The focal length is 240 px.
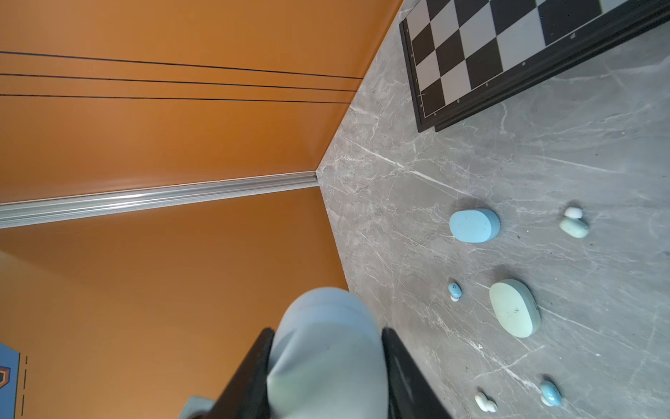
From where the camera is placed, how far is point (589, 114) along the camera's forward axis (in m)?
0.22

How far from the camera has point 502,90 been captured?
0.841 feet

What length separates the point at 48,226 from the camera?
0.59 m

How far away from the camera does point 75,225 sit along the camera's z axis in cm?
61.1

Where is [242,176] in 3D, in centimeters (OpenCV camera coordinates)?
(-30.7, -10.1, 78.0)

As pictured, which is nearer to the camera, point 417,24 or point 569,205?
point 569,205

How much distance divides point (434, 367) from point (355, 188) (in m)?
0.39

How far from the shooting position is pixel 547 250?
0.27 m

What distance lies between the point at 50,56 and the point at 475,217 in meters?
0.63

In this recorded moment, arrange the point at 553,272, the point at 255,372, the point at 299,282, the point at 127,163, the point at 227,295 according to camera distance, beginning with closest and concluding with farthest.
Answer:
1. the point at 255,372
2. the point at 553,272
3. the point at 127,163
4. the point at 227,295
5. the point at 299,282

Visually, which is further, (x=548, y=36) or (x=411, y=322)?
(x=411, y=322)

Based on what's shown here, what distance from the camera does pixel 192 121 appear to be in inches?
20.23

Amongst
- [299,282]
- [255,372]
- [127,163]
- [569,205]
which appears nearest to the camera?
[255,372]

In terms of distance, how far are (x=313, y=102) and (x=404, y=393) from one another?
59.3 centimetres

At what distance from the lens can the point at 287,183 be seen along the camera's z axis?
85.9 cm

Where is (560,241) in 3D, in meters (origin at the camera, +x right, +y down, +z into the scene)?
(0.236, 0.031, 0.259)

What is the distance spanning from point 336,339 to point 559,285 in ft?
1.01

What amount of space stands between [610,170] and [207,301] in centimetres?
78.9

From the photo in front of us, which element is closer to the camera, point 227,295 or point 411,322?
point 411,322

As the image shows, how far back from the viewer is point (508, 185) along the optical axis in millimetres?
295

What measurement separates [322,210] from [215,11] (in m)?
0.62

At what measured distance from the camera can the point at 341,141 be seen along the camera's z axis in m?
0.65

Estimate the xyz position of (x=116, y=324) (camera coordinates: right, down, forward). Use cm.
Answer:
(-53.1, 26.1, 57.5)
